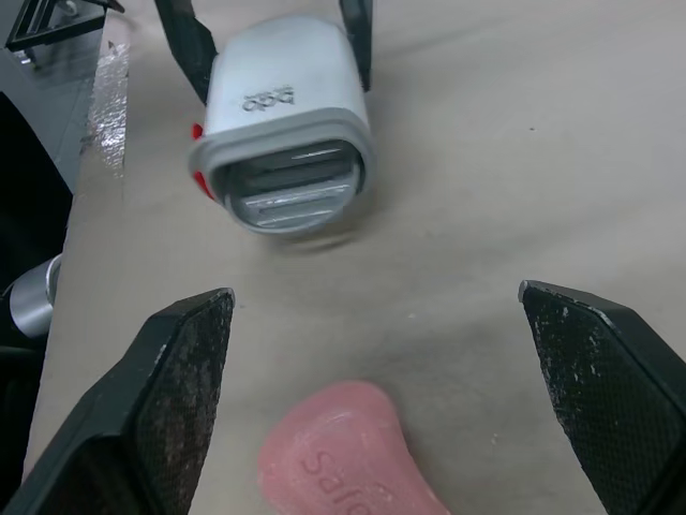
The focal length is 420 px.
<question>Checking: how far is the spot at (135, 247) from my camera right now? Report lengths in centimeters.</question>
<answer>Approximately 20.0 cm</answer>
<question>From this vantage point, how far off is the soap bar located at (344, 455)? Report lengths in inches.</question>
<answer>Approximately 4.5 in</answer>
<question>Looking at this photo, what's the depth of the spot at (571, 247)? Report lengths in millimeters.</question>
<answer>Approximately 164 mm</answer>
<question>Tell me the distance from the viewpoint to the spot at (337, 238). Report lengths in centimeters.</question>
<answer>Approximately 18.3 cm</answer>
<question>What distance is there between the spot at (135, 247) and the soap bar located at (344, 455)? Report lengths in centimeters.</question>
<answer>Approximately 14.4 cm</answer>
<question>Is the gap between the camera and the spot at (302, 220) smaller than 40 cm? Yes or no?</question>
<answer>Yes</answer>
